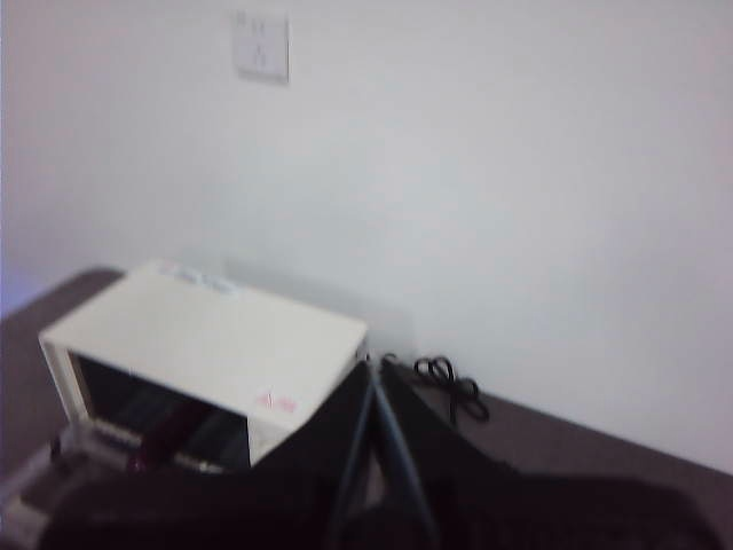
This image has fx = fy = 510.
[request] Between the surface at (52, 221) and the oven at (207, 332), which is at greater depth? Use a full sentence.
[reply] Of the surface at (52, 221) and the oven at (207, 332), the more distant from the viewpoint is the surface at (52, 221).
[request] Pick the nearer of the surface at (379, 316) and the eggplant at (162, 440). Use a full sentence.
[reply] Between the surface at (379, 316) and the eggplant at (162, 440), the one closer to the camera is the eggplant at (162, 440).
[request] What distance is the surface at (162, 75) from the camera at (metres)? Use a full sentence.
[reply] In this image, the depth of the surface at (162, 75) is roughly 0.803 metres.
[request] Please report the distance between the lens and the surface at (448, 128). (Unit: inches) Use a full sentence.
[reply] Along the camera's viewing axis, the surface at (448, 128) is 27.3 inches out.
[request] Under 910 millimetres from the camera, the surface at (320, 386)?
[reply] Yes
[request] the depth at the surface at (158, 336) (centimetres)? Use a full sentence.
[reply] From the lens, the surface at (158, 336) is about 65.1 centimetres away.
